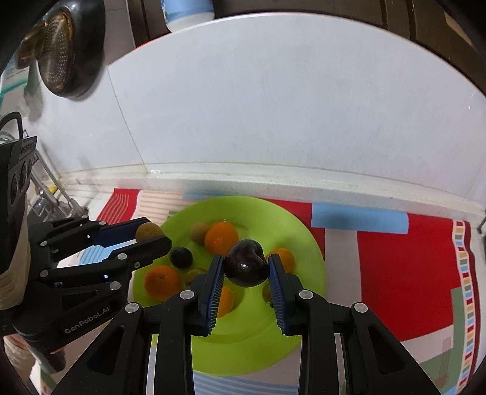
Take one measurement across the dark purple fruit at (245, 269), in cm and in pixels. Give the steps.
True size ≈ 2.8 cm
Opposite edges: (236, 243), (252, 286)
Size in pixels = √((252 − 236)² + (286 − 243)²) = 46 px
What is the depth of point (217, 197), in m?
0.26
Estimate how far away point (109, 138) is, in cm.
24.9
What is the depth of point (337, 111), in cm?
15.9
